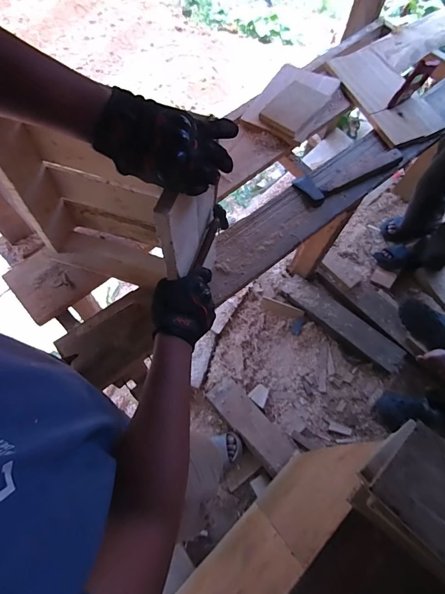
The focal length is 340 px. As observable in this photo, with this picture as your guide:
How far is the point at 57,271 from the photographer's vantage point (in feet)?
2.760

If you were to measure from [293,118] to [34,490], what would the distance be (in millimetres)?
1043

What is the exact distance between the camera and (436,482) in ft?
1.134

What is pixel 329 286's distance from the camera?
1.574 meters

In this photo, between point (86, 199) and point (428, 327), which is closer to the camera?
point (86, 199)

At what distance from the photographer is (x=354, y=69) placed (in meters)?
1.138

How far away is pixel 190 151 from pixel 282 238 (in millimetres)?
563

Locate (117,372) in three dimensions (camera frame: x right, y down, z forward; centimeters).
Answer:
(-22.9, 16.4, 74.0)

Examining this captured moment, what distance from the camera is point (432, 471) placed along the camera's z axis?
1.147ft

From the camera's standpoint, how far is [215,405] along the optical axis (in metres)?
1.295

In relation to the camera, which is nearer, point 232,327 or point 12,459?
point 12,459

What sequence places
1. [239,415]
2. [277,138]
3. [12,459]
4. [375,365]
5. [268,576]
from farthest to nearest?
[375,365] → [239,415] → [277,138] → [268,576] → [12,459]

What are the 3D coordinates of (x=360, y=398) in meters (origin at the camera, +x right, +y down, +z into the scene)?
(0.570, 0.418, 1.400)

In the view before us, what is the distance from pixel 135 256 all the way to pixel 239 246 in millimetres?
269

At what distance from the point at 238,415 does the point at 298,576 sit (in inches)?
35.08

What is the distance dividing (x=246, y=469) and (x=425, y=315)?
0.894 meters

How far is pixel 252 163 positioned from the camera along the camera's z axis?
3.236 feet

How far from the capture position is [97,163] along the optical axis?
25.62 inches

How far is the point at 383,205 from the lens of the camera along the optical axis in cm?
177.2

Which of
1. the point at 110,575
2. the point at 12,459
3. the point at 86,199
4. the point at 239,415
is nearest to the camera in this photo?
the point at 12,459

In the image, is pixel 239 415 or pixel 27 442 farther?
pixel 239 415

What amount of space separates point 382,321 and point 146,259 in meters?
1.085

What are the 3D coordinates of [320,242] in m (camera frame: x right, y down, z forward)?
(0.395, -0.218, 1.366)
